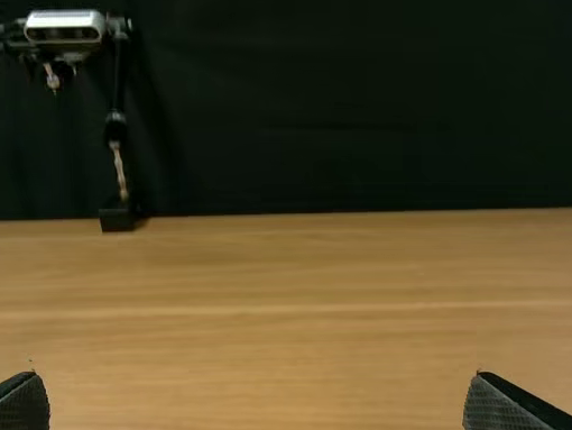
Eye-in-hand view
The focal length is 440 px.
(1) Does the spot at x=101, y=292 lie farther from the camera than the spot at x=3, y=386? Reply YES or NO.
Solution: YES.
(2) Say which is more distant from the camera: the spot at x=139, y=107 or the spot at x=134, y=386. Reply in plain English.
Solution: Measured from the camera, the farther of the spot at x=139, y=107 and the spot at x=134, y=386 is the spot at x=139, y=107.
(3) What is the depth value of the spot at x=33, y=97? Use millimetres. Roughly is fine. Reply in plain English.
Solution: The spot at x=33, y=97 is at a depth of 689 mm.
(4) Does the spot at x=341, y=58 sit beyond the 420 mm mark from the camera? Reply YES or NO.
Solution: YES.
